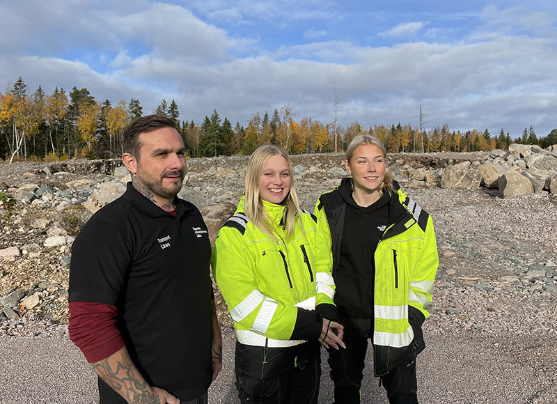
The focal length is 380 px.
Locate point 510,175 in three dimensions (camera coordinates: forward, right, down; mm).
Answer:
(14805, 8940, -1005)

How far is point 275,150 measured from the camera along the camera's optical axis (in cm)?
263

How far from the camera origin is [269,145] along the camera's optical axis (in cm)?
270

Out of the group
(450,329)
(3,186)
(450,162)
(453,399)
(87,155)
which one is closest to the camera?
(453,399)

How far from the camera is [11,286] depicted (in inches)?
275

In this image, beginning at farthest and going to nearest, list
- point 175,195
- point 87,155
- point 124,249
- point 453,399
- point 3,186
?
point 87,155 → point 3,186 → point 453,399 → point 175,195 → point 124,249

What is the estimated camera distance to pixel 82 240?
1.69 m

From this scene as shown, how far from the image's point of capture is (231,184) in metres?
17.6

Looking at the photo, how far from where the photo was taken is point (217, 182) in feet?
60.1

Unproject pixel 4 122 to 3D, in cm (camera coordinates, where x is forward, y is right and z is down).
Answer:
(4816, -3431, -998)

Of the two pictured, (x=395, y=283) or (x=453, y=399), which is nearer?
(x=395, y=283)

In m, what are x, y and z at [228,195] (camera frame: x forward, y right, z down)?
(14.18, -1.86, -0.24)

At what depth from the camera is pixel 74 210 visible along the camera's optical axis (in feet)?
34.4

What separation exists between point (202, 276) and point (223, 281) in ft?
0.67

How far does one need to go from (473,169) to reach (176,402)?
695 inches

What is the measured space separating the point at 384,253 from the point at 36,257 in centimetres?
780

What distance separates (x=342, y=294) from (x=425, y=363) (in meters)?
2.22

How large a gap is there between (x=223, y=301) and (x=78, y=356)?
2.24 m

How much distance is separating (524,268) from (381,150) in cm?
681

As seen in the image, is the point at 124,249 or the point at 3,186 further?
the point at 3,186

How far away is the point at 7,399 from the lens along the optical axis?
392 centimetres

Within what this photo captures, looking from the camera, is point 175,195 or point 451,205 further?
point 451,205

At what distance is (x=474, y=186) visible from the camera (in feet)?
54.8
